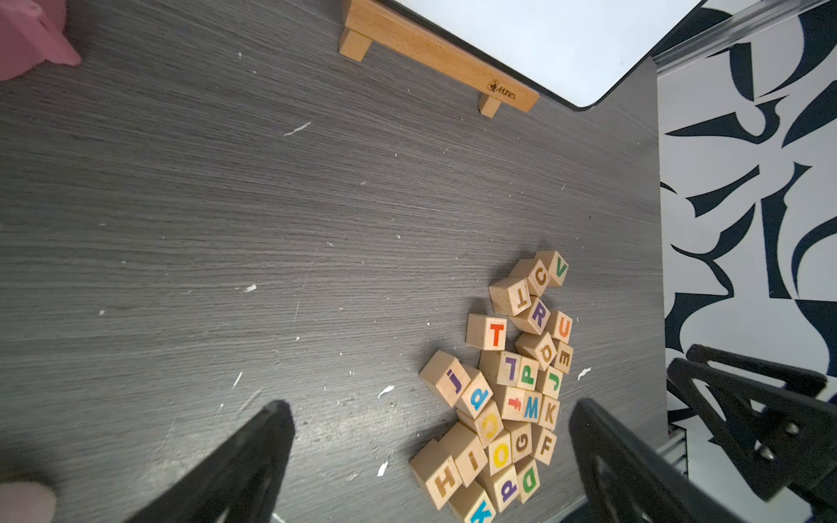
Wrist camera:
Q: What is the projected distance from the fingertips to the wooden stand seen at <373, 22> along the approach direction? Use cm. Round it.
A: Around 19 cm
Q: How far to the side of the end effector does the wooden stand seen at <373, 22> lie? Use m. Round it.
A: 0.04 m to the left
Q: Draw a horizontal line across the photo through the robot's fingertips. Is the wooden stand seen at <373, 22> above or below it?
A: Above
